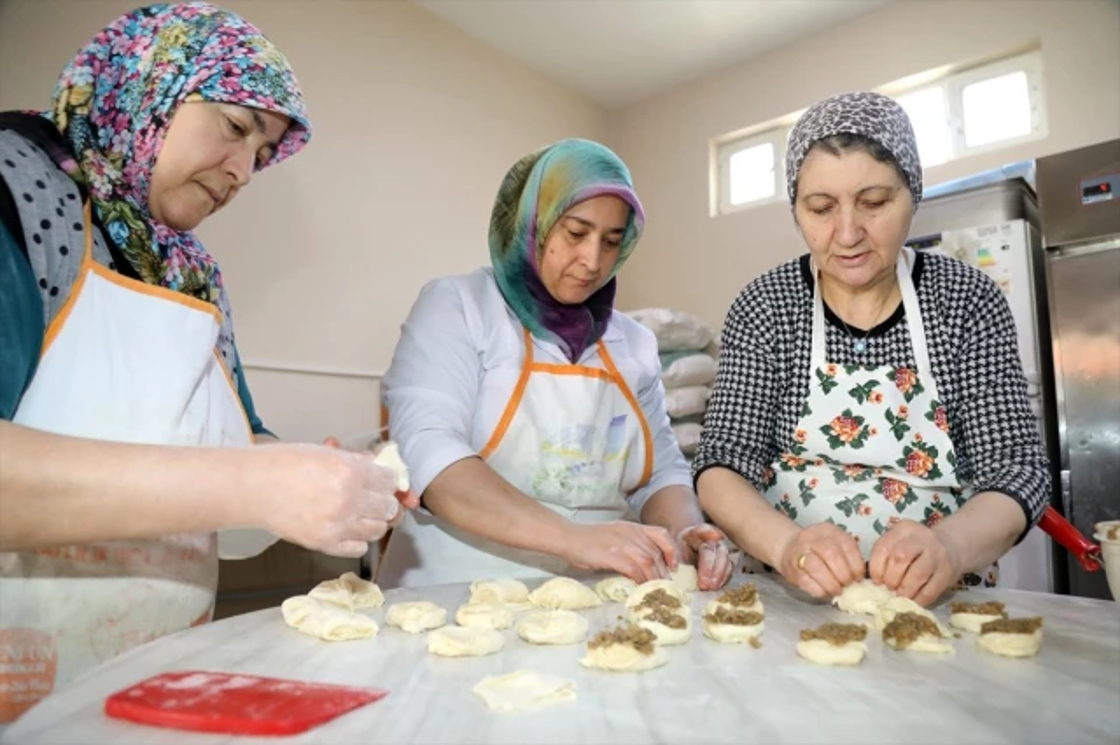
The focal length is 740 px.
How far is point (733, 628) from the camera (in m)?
0.904
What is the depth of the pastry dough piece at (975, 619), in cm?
96.5
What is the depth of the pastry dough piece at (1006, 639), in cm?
84.0
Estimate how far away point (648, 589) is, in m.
1.089
